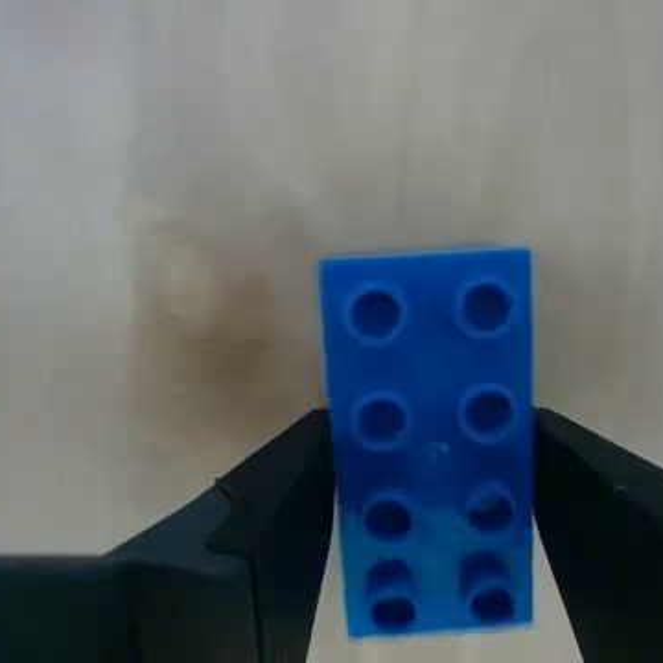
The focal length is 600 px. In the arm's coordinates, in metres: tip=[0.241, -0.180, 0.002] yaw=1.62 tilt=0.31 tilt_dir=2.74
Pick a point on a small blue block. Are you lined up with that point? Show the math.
Small blue block: at (426, 312)
Spot straight below the gripper: (423, 442)
Gap right in the image ≈ -0.003 m
Gap up in the image ≈ 0.024 m
Image right, in the arm's axes = (cos(yaw), sin(yaw)) = (cos(1.62), sin(1.62)) = (-0.049, 0.999)
Image up, in the arm's axes = (-sin(yaw), cos(yaw)) = (-0.999, -0.049)
Move = gap right × image right + gap up × image up = -0.003 × (-0.049, 0.999) + 0.024 × (-0.999, -0.049) = (-0.024, -0.004) m
Target = tip + move = (0.241, -0.180) + (-0.024, -0.004) = (0.217, -0.184) m
Distance to move = √((-0.024)² + (-0.004)²) = 0.024 m
Lined up (within 0.02 m)? 0.024 ≥ 0.02, so no
